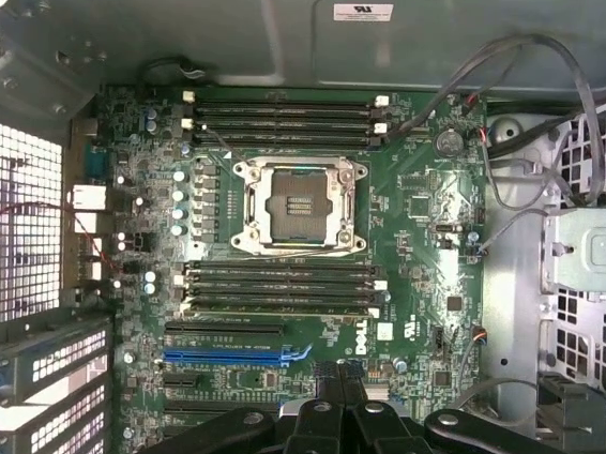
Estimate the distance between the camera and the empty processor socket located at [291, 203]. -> around 325mm
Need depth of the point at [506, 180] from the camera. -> around 341mm
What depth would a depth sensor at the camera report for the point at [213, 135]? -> around 327mm
